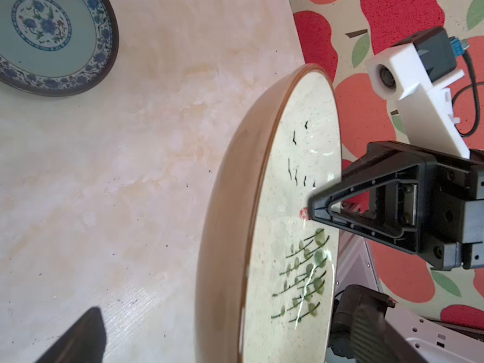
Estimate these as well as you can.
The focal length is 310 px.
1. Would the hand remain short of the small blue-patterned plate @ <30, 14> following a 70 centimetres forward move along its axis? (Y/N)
N
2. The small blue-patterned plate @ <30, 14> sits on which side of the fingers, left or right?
left
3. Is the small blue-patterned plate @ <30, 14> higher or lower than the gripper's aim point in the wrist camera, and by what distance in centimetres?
up: 5.5 centimetres
